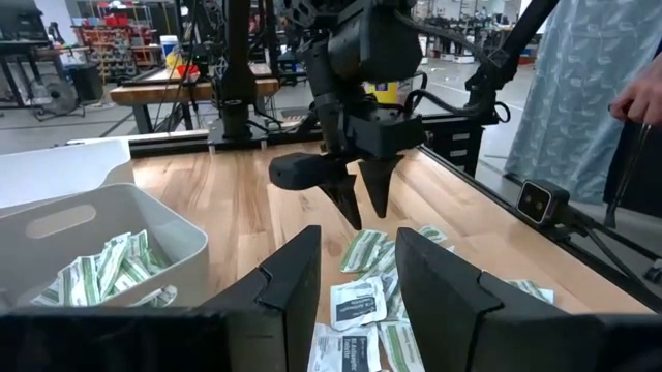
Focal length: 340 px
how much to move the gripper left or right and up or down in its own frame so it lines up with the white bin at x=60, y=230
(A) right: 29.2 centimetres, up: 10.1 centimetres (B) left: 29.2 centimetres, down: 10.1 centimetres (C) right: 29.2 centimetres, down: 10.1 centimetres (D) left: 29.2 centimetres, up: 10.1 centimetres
(B)
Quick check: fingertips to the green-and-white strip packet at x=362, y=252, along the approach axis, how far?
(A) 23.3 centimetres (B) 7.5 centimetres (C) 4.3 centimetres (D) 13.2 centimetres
(A)
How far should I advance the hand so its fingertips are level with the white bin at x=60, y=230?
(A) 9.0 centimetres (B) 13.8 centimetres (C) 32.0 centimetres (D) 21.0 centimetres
(D)
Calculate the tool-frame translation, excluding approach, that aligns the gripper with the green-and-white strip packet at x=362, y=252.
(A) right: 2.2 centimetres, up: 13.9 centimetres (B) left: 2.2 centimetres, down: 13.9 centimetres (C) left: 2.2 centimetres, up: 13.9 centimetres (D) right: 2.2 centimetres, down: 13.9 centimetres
(D)
